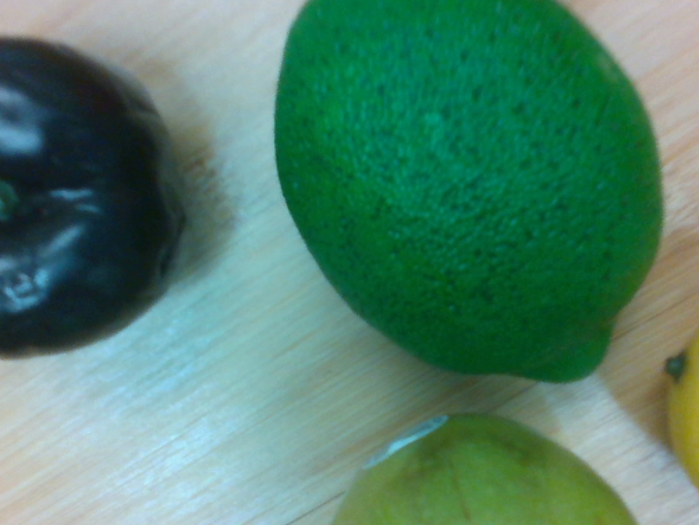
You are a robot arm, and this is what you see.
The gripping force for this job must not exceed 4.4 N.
Is pixel <10, 268> farther from the camera than pixel <227, 325>? Answer yes or no.

no

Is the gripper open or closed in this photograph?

The gripper is not visible in this photograph, so its state cannot be determined.

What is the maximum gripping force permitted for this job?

The maximum permitted gripping force is 4.4 N.

From the camera's point of view, is the green lime located at <469, 165> more than 30 cm away? Answer yes or no.

no

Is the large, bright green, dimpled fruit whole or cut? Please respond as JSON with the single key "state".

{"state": "whole"}

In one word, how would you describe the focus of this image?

Blurry

